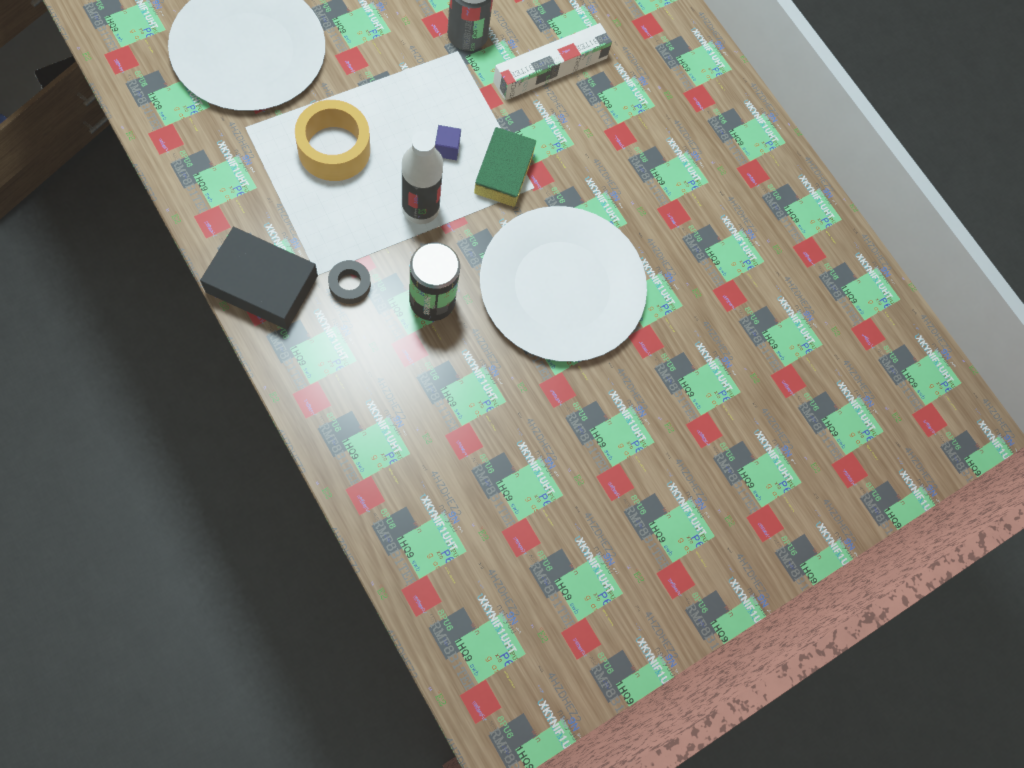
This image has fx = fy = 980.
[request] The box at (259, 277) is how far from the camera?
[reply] 4.4 feet
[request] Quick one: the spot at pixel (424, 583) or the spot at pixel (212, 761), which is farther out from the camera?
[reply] the spot at pixel (212, 761)
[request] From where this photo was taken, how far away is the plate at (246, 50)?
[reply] 4.9 feet
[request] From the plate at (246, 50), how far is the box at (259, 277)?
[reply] 1.3 feet
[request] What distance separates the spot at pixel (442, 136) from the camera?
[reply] 4.7 feet
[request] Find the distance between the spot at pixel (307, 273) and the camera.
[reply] 4.4 feet
